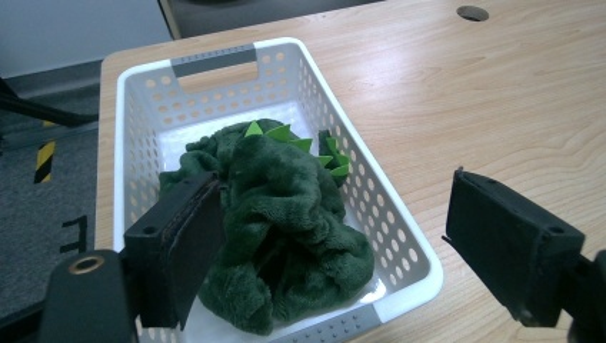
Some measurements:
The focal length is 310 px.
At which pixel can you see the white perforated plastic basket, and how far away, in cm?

(135, 143), 25.0 cm

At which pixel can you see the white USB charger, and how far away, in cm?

not visible

